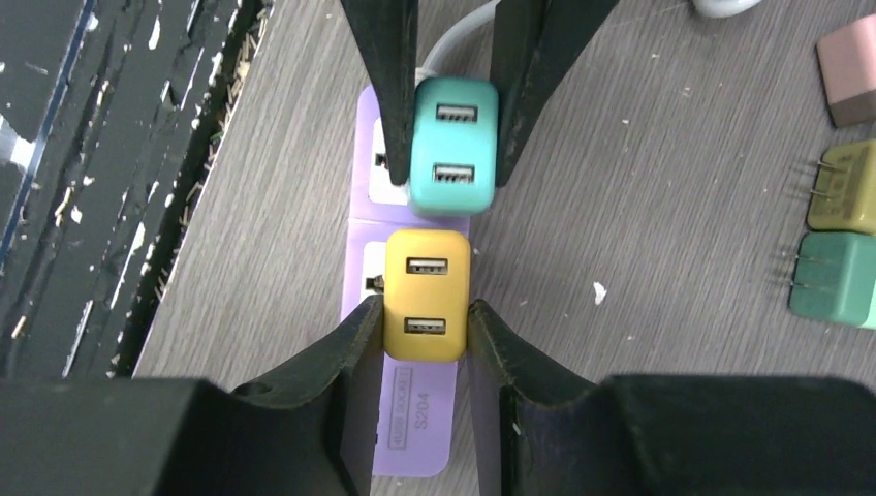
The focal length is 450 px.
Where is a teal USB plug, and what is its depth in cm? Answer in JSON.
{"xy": [451, 183], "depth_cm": 13.3}
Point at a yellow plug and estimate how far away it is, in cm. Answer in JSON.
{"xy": [427, 278], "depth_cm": 13.3}
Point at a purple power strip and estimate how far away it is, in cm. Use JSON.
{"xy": [417, 390], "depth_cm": 17.7}
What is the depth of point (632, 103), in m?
0.212
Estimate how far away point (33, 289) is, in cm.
19.9
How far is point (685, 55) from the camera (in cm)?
21.3
